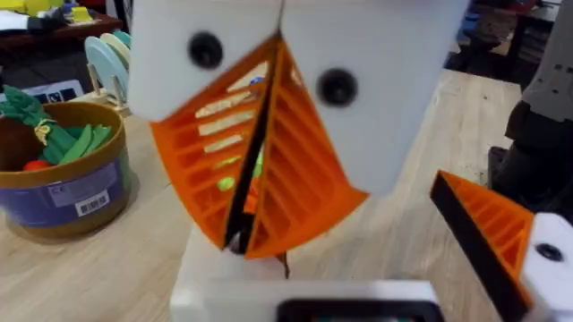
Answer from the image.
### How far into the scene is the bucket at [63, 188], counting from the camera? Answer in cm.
Approximately 30.0 cm.

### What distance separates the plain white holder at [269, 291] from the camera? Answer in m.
0.099 m, roughly.

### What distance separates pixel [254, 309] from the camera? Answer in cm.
Approximately 9.7 cm.

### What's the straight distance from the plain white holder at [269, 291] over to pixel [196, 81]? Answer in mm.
~73 mm

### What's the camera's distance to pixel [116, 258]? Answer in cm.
Depth: 33.0 cm.

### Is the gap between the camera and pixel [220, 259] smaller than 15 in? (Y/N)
Y

